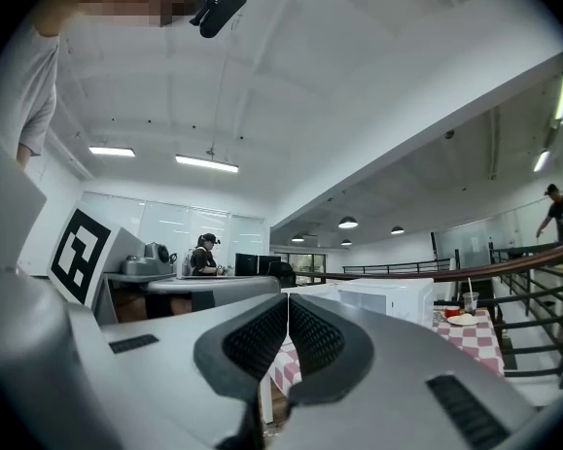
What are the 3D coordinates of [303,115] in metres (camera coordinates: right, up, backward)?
(0.398, 2.096, -2.384)

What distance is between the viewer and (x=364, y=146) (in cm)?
143.7

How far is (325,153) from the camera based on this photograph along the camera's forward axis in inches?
85.22

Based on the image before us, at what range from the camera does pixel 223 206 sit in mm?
3698

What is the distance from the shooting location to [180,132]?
2610mm

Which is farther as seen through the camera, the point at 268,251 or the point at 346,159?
the point at 268,251

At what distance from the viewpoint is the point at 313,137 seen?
8.285 feet

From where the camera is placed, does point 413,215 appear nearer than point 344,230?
Yes

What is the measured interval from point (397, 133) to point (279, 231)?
16.837 ft

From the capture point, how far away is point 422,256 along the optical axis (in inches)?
146.57

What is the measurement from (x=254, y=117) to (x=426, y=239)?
6.168 meters

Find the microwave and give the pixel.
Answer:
[386,298]

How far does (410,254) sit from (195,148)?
739.4cm

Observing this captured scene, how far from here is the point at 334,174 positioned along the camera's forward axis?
1891 mm

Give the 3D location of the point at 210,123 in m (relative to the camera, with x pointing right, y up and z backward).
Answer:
(-1.487, 2.071, -2.533)

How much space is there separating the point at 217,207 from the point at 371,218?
5433 millimetres

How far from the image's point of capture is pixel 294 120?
2.503 m

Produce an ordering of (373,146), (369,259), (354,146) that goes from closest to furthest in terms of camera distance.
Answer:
(373,146) < (354,146) < (369,259)
